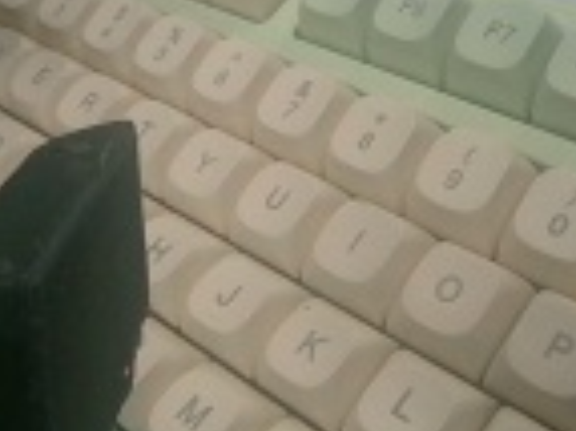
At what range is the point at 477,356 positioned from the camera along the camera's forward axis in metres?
0.130

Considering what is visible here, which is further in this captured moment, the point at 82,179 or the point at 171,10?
the point at 171,10

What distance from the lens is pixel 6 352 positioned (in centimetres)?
7.2

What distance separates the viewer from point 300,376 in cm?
13.7

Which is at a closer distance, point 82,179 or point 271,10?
point 82,179

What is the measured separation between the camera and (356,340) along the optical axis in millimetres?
138

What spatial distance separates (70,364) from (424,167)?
0.276 feet

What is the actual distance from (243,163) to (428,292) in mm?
47

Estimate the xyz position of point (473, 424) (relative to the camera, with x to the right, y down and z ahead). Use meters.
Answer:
(0.026, 0.030, 0.124)

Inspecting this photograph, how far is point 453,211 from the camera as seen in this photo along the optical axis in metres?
0.142

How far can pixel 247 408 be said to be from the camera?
0.453 feet

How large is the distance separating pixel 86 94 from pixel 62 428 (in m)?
0.127

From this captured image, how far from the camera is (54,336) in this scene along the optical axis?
0.074 m

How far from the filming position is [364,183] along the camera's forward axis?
15.4 cm

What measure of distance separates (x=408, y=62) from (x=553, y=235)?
5.0cm

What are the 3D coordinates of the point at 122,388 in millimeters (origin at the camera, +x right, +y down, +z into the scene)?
(-17, 18, 93)

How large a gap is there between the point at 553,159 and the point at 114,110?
0.092m

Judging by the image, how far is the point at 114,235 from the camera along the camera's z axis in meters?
0.090

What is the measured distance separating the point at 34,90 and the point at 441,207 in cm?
10.4

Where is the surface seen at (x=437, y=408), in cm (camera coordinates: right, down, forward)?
(2.2, 2.8, 12.7)
